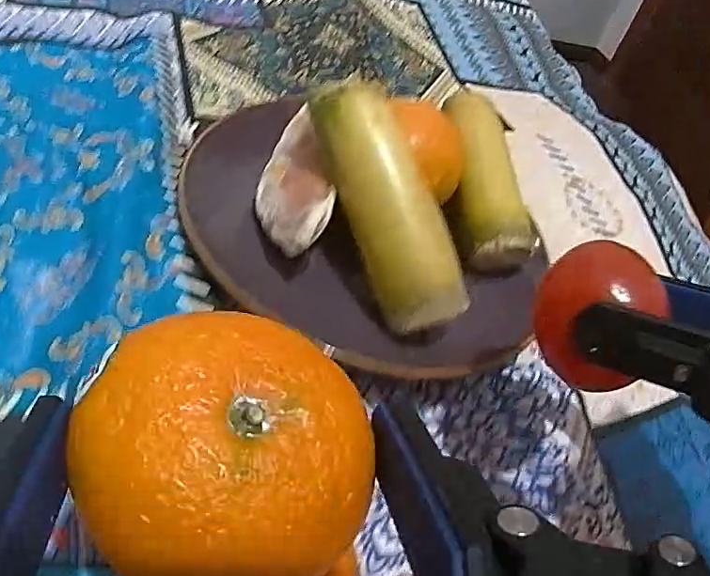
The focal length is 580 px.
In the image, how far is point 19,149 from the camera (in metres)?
0.242

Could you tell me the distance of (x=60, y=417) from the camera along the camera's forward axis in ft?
0.318

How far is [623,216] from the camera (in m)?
0.397

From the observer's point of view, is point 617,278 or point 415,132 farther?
point 415,132

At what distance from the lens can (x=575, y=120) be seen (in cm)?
45.8

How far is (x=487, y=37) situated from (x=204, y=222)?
0.397 metres

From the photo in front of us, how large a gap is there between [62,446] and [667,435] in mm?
312

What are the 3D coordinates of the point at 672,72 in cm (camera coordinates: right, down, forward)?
(123.2, -75.6, 182.2)

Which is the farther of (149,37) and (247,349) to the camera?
(149,37)

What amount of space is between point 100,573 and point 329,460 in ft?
0.386

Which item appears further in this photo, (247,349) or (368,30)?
(368,30)

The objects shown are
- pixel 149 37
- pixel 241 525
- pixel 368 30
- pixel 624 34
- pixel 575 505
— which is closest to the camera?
pixel 241 525

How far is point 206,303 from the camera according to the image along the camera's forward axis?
233 millimetres

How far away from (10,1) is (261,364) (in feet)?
1.201

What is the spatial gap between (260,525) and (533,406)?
0.654 feet

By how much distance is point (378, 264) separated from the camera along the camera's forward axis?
9.38 inches

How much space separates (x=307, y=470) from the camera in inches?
3.88

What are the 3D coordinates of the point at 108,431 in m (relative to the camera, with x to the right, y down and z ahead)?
(-0.042, 0.026, 0.093)

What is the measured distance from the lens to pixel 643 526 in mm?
244

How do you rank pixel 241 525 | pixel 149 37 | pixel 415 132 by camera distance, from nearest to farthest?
pixel 241 525 → pixel 415 132 → pixel 149 37

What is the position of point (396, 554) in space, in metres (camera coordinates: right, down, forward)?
(0.020, 0.101, 0.204)

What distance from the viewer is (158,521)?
0.288 feet

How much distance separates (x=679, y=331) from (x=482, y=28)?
460 millimetres
